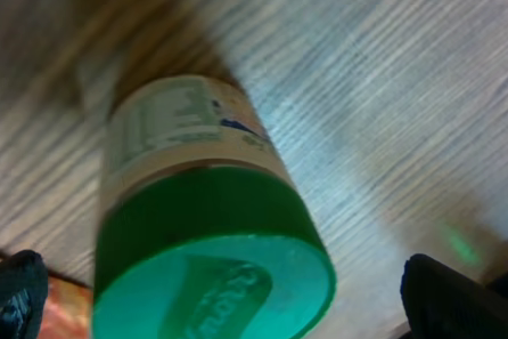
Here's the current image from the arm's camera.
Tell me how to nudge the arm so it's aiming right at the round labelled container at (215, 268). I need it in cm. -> 0.2 centimeters to the left; 0.7 centimeters up
